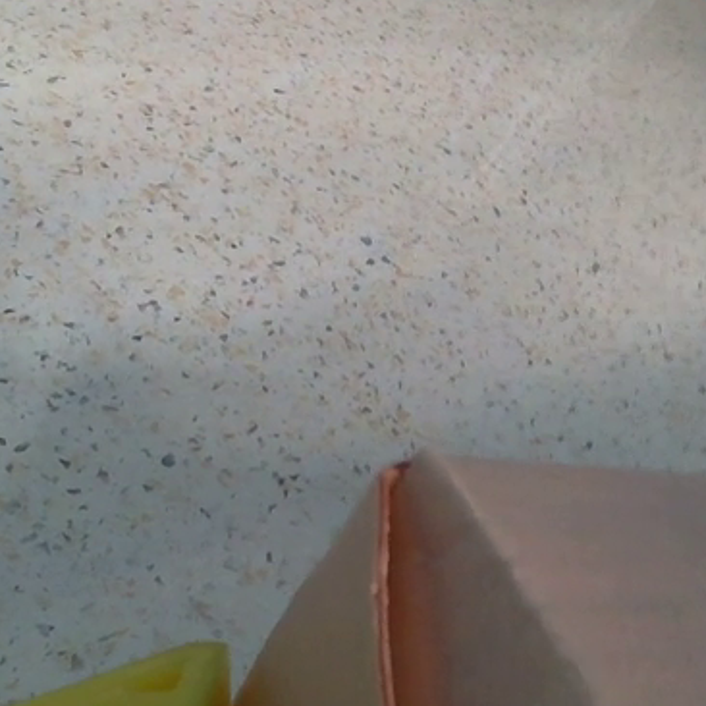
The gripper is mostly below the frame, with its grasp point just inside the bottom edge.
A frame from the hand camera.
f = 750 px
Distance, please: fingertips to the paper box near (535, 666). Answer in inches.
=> 1.6 in
